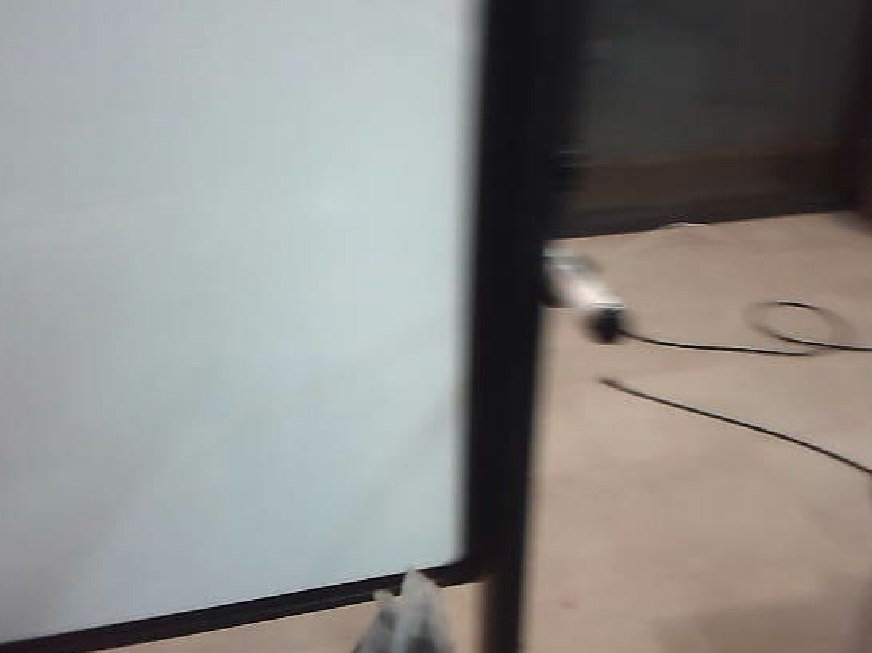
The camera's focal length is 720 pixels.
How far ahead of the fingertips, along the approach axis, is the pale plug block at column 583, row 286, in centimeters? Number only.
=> 20.2
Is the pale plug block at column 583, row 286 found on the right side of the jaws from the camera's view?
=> Yes
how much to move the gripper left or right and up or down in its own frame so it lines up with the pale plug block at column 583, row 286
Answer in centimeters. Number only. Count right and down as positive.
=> (5.2, 5.4)
